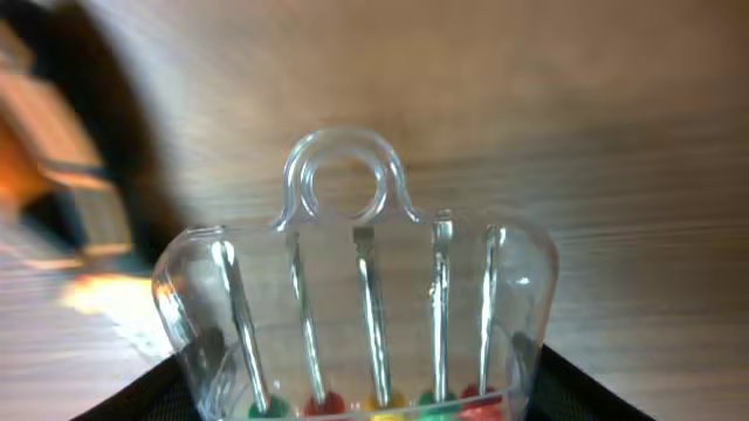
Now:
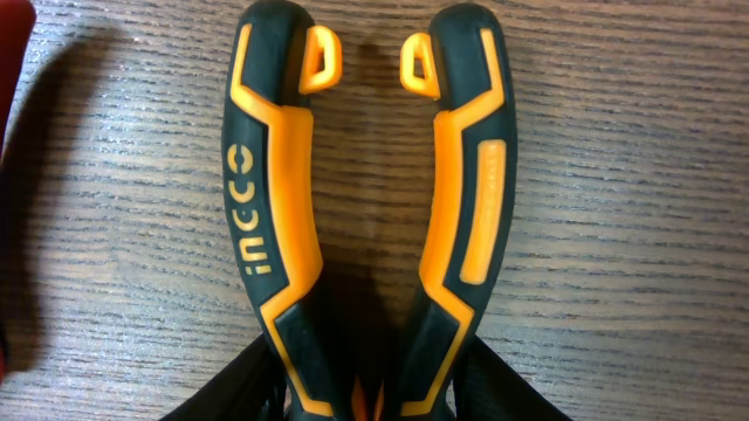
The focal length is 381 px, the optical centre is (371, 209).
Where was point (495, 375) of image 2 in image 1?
on the gripper
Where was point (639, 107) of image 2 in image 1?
out of view
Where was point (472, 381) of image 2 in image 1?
on the gripper
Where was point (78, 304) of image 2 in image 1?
out of view
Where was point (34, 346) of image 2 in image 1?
out of view
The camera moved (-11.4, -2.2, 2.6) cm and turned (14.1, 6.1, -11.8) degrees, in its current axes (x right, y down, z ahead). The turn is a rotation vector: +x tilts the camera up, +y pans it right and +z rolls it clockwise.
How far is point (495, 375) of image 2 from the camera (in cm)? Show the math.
Same point in image 1: it moves with the camera, so can't triangulate
Depth ≈ 6.9 cm
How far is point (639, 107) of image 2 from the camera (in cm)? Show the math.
Same point in image 1: out of view, so can't triangulate
Depth ≈ 8.7 cm
